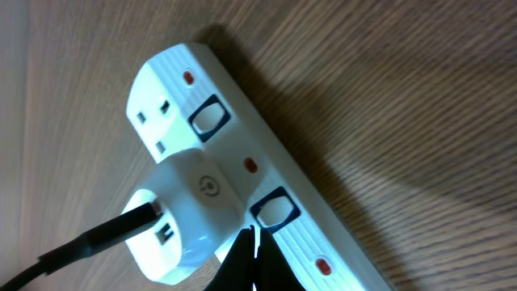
- grip width for the plug at (186, 186) (m): 0.042
- farther of the white adapter at (191, 111) and the plug at (186, 186): white adapter
